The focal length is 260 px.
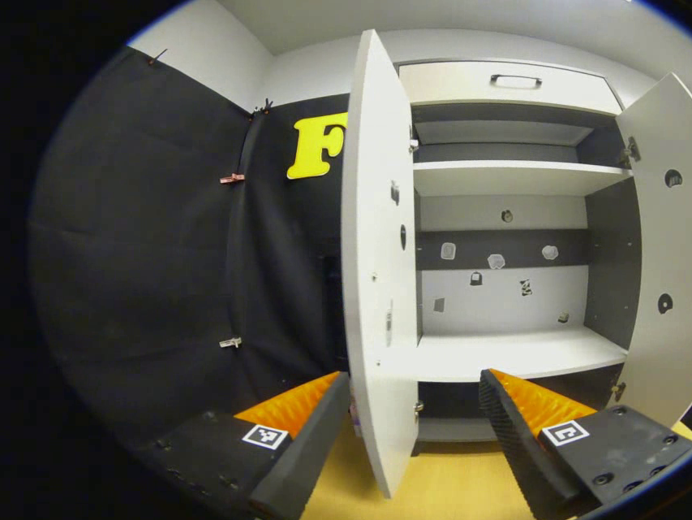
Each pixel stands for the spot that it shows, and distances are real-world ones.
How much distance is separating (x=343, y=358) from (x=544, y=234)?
782 mm

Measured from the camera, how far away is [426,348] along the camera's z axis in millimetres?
622

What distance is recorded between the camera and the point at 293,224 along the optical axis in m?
0.909

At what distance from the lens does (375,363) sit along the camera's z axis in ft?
0.791

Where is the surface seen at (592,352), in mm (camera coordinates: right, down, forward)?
(551, 262, 362)

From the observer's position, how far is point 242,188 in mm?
951

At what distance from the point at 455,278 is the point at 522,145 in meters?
0.502

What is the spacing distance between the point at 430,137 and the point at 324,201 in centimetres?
41.1

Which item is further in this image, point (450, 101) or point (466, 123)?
point (466, 123)

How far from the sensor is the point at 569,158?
494 millimetres

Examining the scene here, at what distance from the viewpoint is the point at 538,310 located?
58.2 cm

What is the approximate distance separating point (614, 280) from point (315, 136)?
111.4cm

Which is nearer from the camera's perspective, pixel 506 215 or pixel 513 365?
pixel 513 365

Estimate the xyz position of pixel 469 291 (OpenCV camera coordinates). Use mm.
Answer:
(347, 105, 673)

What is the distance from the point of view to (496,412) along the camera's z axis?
93mm

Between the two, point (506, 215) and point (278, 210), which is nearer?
point (506, 215)

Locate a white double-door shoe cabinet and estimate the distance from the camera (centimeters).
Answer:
(509, 283), 62.2 centimeters

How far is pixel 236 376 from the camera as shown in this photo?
92.2cm

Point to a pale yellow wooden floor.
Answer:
[453,485]
